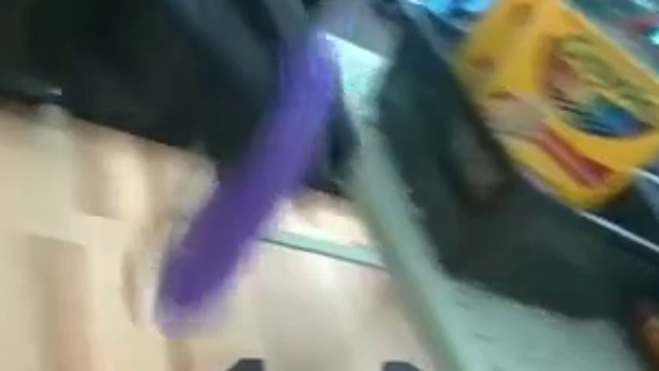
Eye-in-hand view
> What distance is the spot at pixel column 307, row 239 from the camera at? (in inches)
Measured from the camera, the spot at pixel column 307, row 239 is 21.7 in away.
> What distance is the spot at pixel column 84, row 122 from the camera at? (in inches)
Measured from the camera, the spot at pixel column 84, row 122 is 19.9 in away.
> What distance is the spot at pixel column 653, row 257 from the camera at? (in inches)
Measured from the camera, the spot at pixel column 653, row 257 is 11.2 in away.
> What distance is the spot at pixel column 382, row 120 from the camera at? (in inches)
Measured from the camera, the spot at pixel column 382, row 120 is 14.1 in away.
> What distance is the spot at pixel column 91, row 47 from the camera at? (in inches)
Measured from the camera, the spot at pixel column 91, row 47 is 6.0 in away.
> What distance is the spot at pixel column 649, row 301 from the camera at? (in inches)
Measured from the camera, the spot at pixel column 649, row 301 is 12.9 in away.
